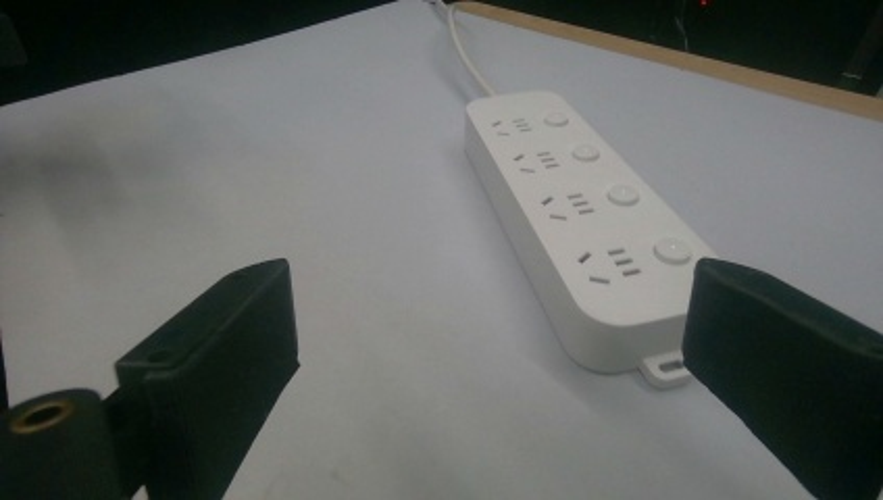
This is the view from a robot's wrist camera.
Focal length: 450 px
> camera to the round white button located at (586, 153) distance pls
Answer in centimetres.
24.7 centimetres
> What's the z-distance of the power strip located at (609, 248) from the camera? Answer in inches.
7.6 inches
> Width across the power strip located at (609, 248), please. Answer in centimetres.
7.1 centimetres
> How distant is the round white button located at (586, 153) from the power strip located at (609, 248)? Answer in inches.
3.0 inches
